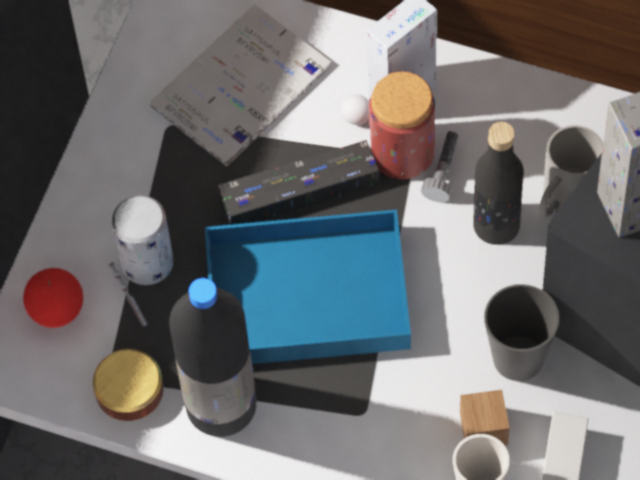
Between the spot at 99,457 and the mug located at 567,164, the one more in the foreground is the mug located at 567,164.
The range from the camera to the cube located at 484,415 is 3.18 m.
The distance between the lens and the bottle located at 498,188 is 3.22 m.
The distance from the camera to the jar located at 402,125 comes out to 3.27 m.
